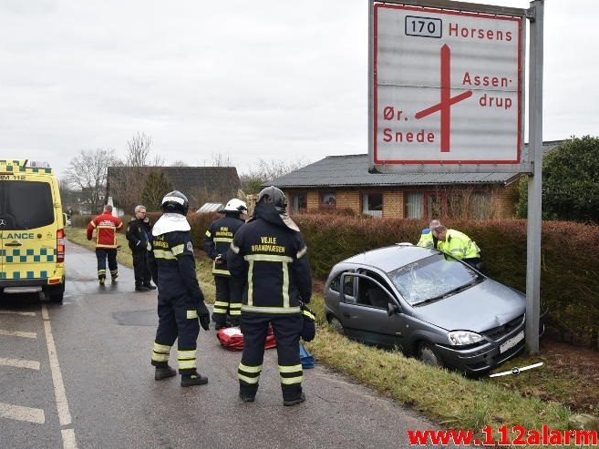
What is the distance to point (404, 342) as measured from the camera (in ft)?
25.4

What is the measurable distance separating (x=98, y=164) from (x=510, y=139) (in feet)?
234

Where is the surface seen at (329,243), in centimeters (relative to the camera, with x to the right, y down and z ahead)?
(69, 44, 1411)

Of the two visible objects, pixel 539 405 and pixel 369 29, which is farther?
pixel 369 29

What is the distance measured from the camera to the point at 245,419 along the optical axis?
5185 mm

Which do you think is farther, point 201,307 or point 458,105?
point 458,105

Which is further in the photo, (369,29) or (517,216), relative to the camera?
(517,216)

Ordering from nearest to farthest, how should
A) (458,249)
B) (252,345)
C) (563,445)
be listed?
(563,445) → (252,345) → (458,249)

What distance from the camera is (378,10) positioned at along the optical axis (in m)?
7.77

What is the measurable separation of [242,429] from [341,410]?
94 centimetres

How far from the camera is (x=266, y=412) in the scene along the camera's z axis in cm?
536

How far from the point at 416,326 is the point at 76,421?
13.3ft

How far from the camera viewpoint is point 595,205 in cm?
1144

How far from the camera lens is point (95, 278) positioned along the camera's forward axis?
53.0 feet

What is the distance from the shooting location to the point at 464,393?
18.7 feet

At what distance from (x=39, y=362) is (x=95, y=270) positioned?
11716mm

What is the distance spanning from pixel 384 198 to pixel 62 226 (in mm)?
15961

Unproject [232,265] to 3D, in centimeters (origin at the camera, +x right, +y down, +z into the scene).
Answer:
(-60, 37, 553)

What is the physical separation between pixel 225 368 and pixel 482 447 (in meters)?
3.18

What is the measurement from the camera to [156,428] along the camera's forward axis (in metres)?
4.97

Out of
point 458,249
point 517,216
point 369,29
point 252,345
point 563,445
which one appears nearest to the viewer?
point 563,445

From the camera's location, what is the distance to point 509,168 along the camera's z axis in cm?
809

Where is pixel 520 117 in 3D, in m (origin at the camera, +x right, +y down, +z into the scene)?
(2.93, -1.42, 8.20)
